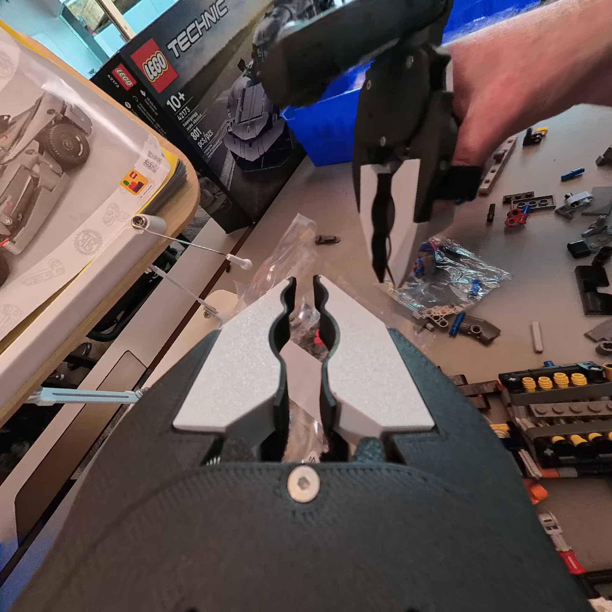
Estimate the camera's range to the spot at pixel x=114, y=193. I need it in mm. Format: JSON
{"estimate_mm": 205}

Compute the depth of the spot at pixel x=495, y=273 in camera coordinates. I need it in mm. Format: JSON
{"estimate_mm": 231}

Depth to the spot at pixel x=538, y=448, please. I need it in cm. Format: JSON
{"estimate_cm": 14.2}

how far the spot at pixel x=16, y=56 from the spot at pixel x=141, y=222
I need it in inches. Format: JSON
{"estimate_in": 5.8}

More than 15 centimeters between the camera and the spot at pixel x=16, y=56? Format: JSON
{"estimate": true}

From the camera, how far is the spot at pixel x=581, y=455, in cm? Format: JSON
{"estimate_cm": 13.3}

